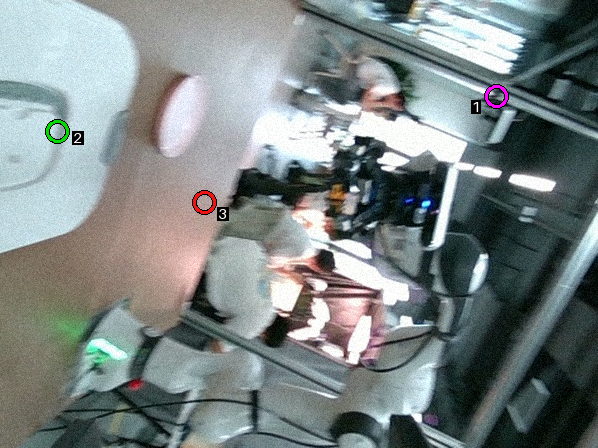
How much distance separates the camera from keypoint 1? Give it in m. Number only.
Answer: 1.467
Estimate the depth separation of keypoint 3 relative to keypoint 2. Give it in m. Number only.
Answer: 1.035
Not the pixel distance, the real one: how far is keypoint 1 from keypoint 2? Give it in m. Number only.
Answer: 1.331
